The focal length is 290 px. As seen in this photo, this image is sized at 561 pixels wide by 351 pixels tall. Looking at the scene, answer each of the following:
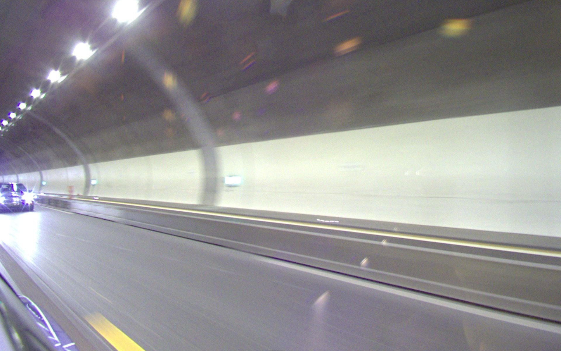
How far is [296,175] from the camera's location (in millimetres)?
11792

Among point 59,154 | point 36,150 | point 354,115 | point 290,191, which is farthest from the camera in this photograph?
point 36,150

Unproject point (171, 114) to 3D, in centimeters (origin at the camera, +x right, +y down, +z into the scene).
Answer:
(-564, -313, 1568)

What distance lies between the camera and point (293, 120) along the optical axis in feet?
36.9

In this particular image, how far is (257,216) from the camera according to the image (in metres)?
10.9

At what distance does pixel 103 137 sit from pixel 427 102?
22.8 meters

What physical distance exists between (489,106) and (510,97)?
438mm

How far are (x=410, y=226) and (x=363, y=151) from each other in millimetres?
2887

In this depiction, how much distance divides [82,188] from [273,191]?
84.8 feet

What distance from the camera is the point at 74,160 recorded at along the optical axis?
98.7ft

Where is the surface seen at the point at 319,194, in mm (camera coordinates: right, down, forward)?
(1629, 726, 11029)

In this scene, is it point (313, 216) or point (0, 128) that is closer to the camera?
point (313, 216)

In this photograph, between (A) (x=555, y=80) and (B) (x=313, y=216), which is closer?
(A) (x=555, y=80)

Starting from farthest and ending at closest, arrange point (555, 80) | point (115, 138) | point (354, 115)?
point (115, 138)
point (354, 115)
point (555, 80)

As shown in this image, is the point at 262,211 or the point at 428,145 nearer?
the point at 428,145

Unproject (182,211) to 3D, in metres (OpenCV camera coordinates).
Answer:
(-4.21, 1.60, 13.10)

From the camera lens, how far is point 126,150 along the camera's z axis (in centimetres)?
2157

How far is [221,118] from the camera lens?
13571 mm

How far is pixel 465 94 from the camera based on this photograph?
25.0 feet

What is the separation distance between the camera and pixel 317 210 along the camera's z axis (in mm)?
10902

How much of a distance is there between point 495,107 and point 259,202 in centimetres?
890

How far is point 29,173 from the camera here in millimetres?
46453

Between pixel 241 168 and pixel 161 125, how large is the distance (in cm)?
639
